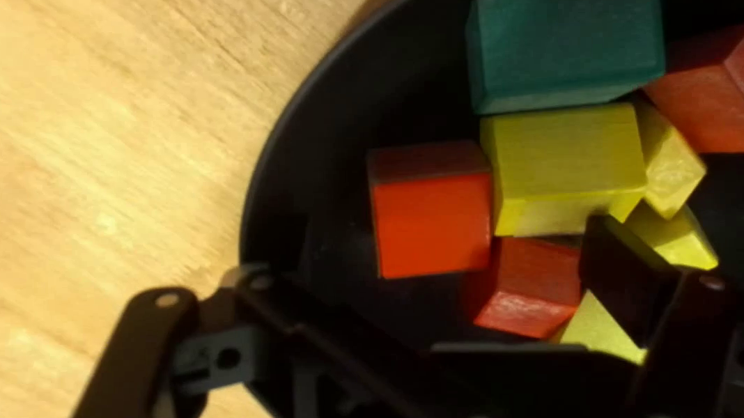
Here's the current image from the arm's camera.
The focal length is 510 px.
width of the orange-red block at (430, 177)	1.4 inches
